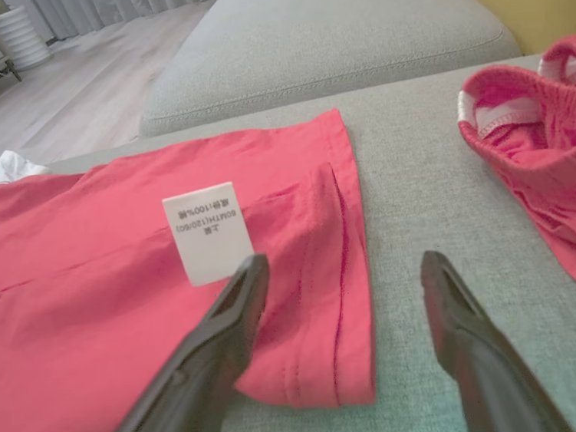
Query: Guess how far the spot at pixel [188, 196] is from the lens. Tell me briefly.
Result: About 14.3 cm from the camera.
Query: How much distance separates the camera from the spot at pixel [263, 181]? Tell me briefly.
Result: It's 23.7 cm away.
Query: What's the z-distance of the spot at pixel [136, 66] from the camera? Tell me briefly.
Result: It's about 221.1 cm away.
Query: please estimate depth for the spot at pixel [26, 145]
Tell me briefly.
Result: Maybe 168.7 cm.
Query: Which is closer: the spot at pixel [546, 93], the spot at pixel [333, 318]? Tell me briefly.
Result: That's the spot at pixel [333, 318].
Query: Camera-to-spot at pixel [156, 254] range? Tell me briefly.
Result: Depth: 18.1 cm.
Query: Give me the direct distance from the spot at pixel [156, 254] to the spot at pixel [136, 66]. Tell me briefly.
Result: It comes to 232.3 cm.
